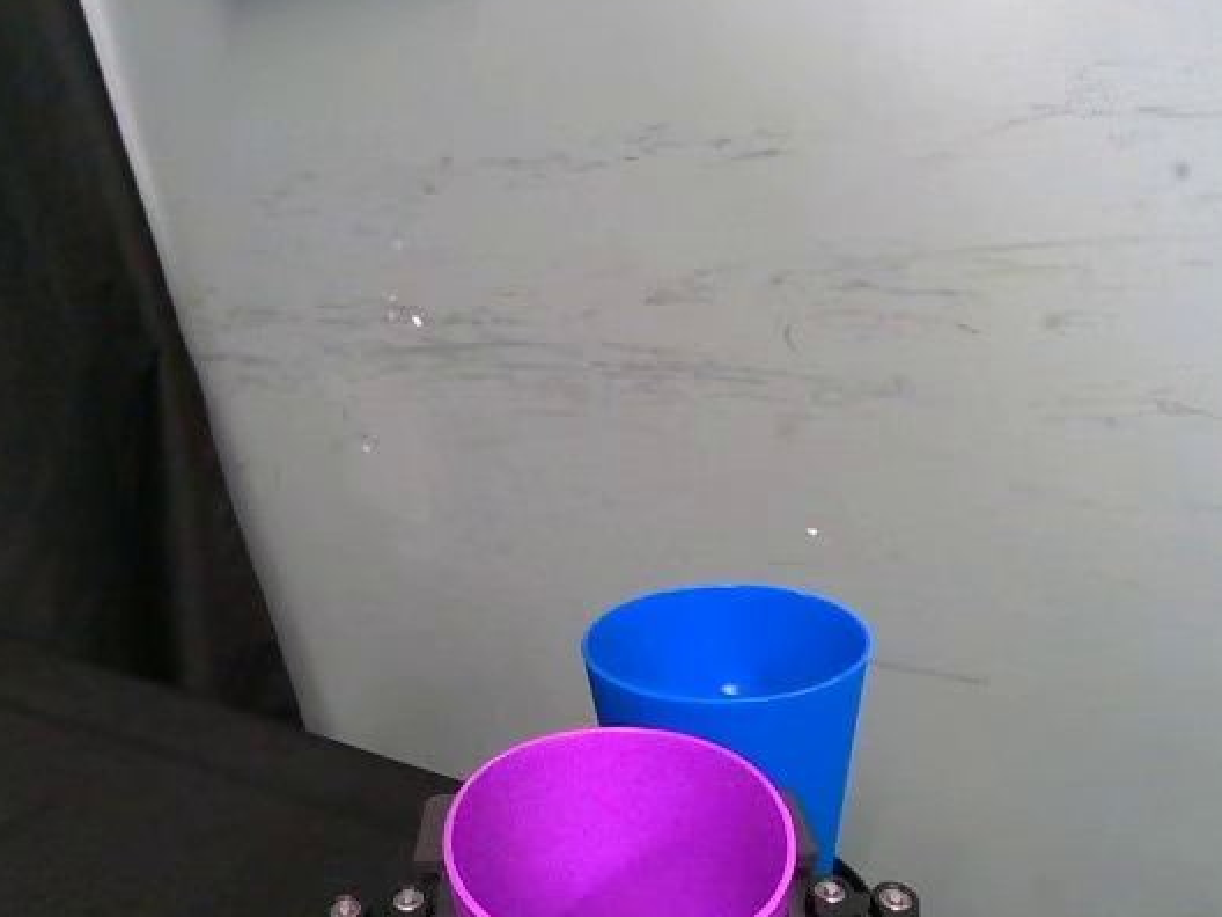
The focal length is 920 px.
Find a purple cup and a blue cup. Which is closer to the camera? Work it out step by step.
Purple cup: at (619, 899), depth ≈ 16.4 cm
Blue cup: at (732, 679), depth ≈ 23.1 cm
Depths: 16.4 < 23.1
Closer to the camera: purple cup
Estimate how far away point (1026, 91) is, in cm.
44.8
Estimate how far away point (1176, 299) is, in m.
0.445
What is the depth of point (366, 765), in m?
0.481
